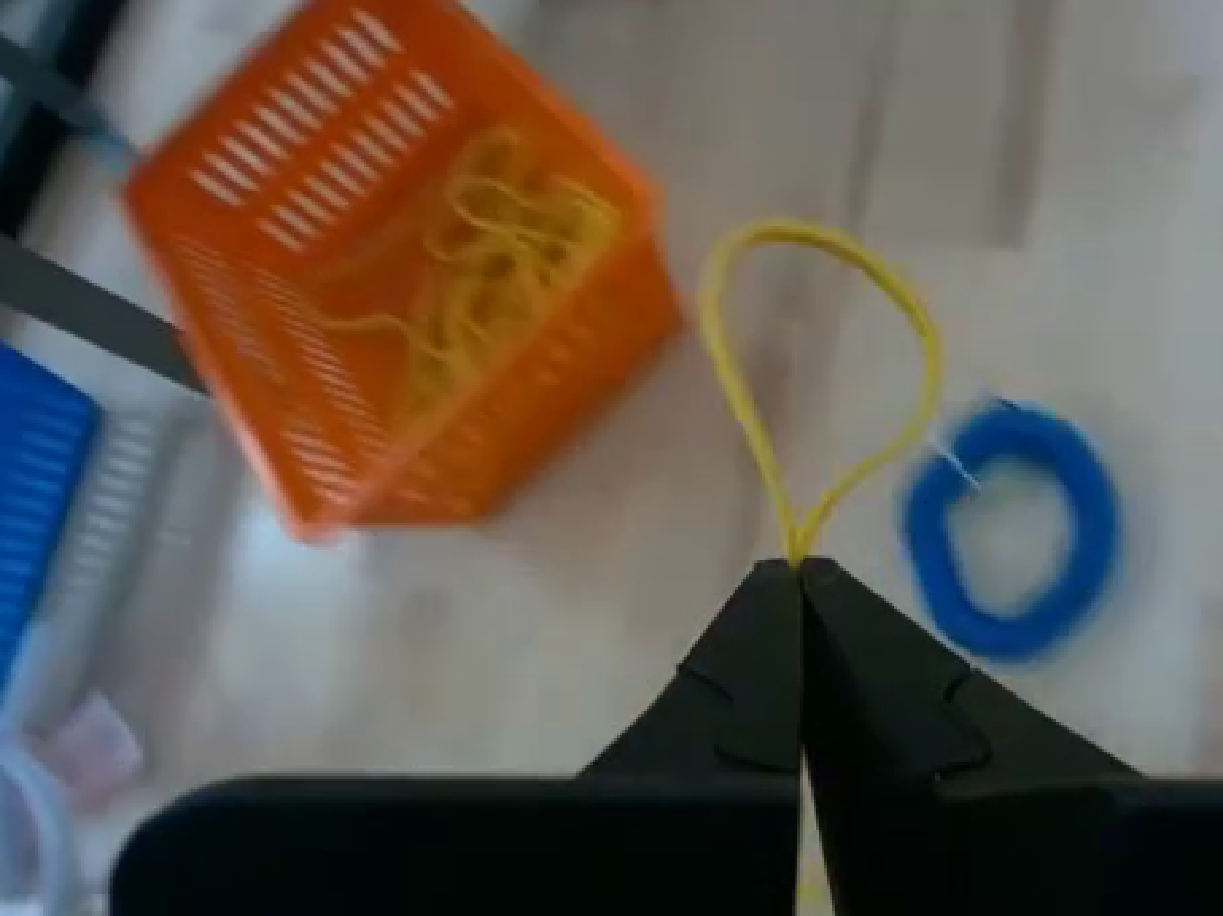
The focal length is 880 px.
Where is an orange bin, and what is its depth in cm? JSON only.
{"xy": [402, 289], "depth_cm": 28.0}
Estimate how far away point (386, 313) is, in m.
0.278
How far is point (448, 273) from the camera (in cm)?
27.4
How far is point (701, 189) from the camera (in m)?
0.256
